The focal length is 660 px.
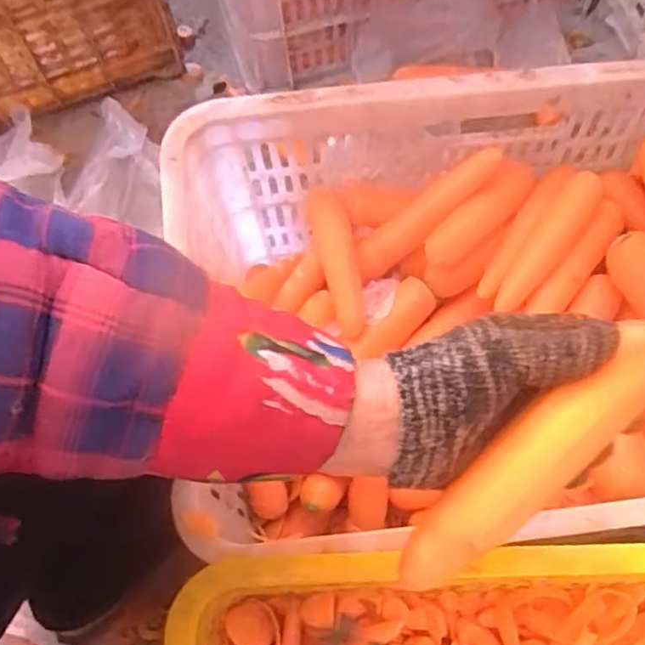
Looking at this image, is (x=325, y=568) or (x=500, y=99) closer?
(x=325, y=568)

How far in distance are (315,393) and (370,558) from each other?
0.167 meters

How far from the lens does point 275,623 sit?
1.457 feet

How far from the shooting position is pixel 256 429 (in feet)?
0.909

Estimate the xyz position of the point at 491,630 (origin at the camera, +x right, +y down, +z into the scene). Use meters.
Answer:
(0.124, 0.227, 0.438)

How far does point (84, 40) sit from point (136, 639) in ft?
2.238

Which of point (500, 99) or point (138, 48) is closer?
point (500, 99)

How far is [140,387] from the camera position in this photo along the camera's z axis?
0.266 m

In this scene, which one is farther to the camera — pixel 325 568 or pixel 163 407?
pixel 325 568

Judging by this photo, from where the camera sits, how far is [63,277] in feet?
0.863

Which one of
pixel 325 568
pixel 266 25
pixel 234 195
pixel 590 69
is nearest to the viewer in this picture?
pixel 325 568

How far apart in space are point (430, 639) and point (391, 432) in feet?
0.722

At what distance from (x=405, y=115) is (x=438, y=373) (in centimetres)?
34.3

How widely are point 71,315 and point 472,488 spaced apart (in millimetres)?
184

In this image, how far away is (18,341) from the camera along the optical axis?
253mm

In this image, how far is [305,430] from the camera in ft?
0.919

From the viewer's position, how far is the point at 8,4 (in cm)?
80.5

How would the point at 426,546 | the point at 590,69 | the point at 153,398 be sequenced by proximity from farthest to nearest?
1. the point at 590,69
2. the point at 426,546
3. the point at 153,398

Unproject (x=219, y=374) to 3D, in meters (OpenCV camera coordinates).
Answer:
(-0.041, 0.024, 0.272)

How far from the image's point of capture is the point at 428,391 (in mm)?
280

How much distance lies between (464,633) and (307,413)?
264 millimetres

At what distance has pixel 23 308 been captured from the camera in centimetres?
25.4

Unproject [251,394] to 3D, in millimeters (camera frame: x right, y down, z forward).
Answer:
(-28, 32, 274)
